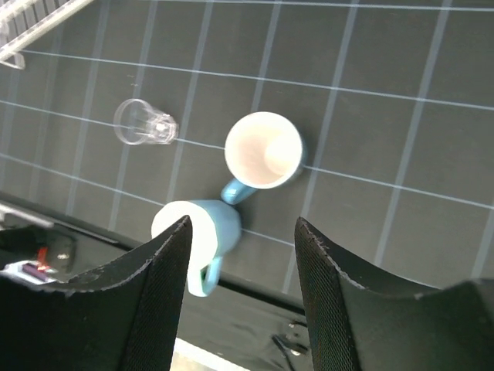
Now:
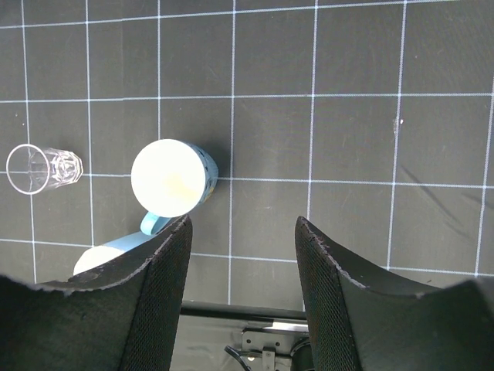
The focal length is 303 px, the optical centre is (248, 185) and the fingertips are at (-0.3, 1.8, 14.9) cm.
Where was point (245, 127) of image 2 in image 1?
[340, 120]
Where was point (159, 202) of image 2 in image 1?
[248, 171]
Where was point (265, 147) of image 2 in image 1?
[358, 144]
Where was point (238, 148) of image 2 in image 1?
[329, 140]
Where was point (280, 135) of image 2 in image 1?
[376, 135]
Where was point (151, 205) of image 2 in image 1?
[240, 173]
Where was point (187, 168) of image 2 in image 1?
[284, 143]
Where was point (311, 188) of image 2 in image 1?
[398, 195]
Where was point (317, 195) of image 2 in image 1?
[403, 203]
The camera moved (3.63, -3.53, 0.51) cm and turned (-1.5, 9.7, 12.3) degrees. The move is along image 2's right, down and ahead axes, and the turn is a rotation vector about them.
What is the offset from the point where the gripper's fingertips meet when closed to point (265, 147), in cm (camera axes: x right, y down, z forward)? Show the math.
Match in image 1: (358, 144)
Lens distortion: small
Corrected for the turn = (358, 144) rotated by (1.5, -9.7, -12.3) degrees = (292, 122)
Shift in x = 292 - 265 = 27 px
Pixels from centre = 292 - 248 = 44 px
Depth = (focal length * move right - pixels from centre * move ahead) / shift = (303 * 3.63 - 44 * 0.51) / 27 = (1099.89 - 22.44) / 27 = 1077.45 / 27 = 39.9 cm
Right of the camera = (x - centre x) * depth / focal length = (265 - 248) * 39.9 / 303 = 2.2 cm
Down from the camera = (y - centre y) * depth / focal length = (147 - 185) * 39.9 / 303 = -5.0 cm
From the fingertips = (right, down, depth) - fingertips = (2.2, -5.0, 39.9) - (-0.3, 1.8, 14.9) = (2.5, -6.8, 25.0) cm
Is that point where the fingertips would close? no
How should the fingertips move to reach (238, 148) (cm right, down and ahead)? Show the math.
Match in image 1: (329, 140)
Lens distortion: small
Corrected for the turn = (329, 140) rotated by (1.5, -9.7, -12.3) degrees = (265, 123)
Shift in x = 265 - 238 = 27 px
Pixels from centre = 265 - 248 = 17 px
Depth = (focal length * move right - pixels from centre * move ahead) / shift = (303 * 3.63 - 17 * 0.51) / 27 = (1099.89 - 8.67) / 27 = 1091.22 / 27 = 40.4 cm
Right of the camera = (x - centre x) * depth / focal length = (238 - 248) * 40.4 / 303 = -1.3 cm
Down from the camera = (y - centre y) * depth / focal length = (148 - 185) * 40.4 / 303 = -4.9 cm
From the fingertips = (right, down, depth) - fingertips = (-1.3, -4.9, 40.4) - (-0.3, 1.8, 14.9) = (-1.0, -6.7, 25.5) cm
Is that point where the fingertips would close? no
